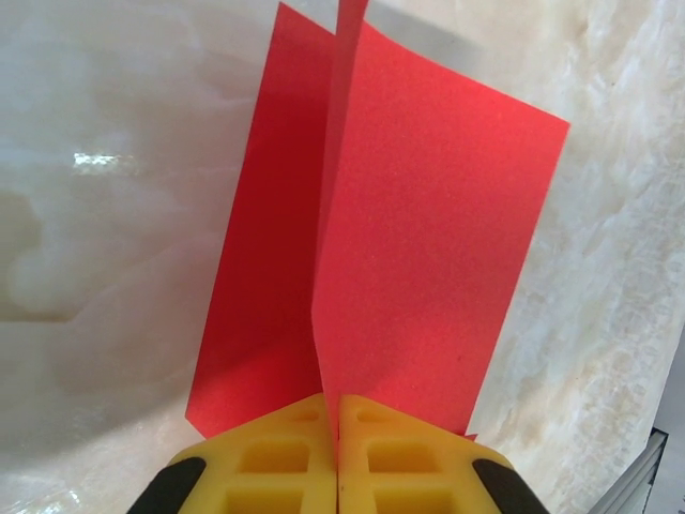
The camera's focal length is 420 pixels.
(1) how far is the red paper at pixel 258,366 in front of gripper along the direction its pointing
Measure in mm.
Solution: About 18 millimetres.
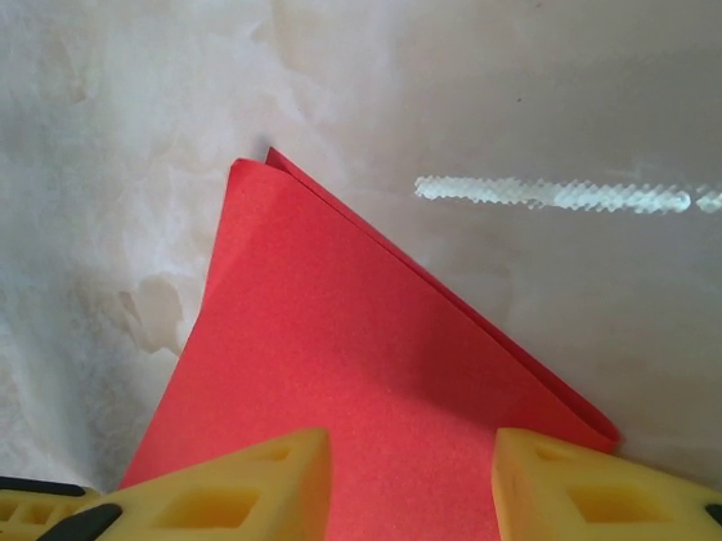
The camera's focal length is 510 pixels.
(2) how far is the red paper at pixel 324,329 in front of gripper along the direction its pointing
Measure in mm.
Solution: About 27 millimetres.
